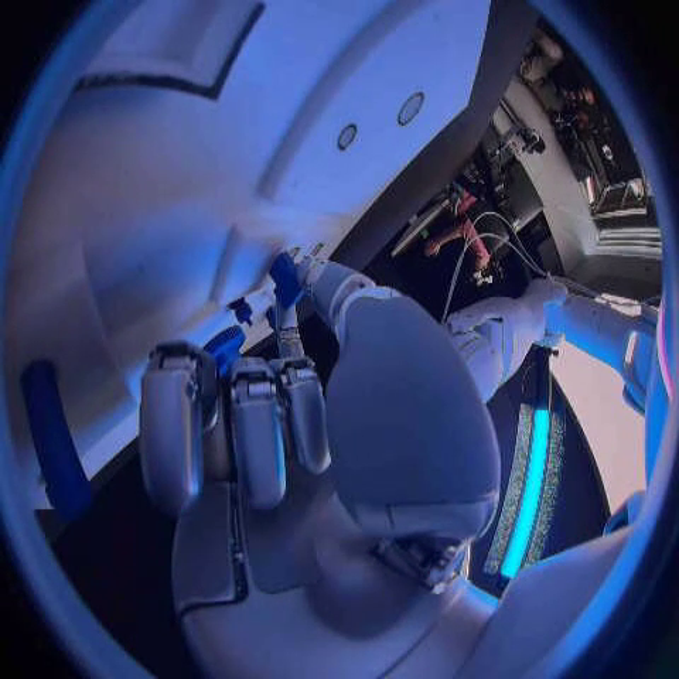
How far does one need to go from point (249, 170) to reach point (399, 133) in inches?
4.13

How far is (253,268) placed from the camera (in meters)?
0.116

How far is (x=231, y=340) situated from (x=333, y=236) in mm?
128

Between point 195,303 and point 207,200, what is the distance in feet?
0.201

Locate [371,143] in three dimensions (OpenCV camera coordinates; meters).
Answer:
(0.023, -0.095, 0.091)

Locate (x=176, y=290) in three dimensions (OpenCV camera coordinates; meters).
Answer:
(-0.082, -0.021, 0.078)

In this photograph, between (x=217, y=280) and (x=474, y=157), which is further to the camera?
(x=474, y=157)

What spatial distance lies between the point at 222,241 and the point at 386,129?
0.355 feet

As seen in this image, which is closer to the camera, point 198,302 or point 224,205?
point 224,205

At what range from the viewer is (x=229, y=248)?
8.8cm

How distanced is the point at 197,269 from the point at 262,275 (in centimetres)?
5.4

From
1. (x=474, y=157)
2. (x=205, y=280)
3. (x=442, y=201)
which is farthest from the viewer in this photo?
(x=442, y=201)

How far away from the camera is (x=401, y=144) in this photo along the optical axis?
11.3cm

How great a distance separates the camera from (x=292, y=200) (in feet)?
0.296

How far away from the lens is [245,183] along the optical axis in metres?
0.067

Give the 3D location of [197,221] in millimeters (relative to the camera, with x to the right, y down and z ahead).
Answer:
(-57, -40, 62)

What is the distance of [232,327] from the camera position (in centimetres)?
17.5

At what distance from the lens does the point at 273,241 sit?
0.113 m

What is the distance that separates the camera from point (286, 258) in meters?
0.123

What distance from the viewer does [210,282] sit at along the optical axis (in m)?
0.098

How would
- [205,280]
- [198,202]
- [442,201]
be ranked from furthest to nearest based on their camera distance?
1. [442,201]
2. [205,280]
3. [198,202]

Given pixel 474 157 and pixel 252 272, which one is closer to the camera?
pixel 252 272

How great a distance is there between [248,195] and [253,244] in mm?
28
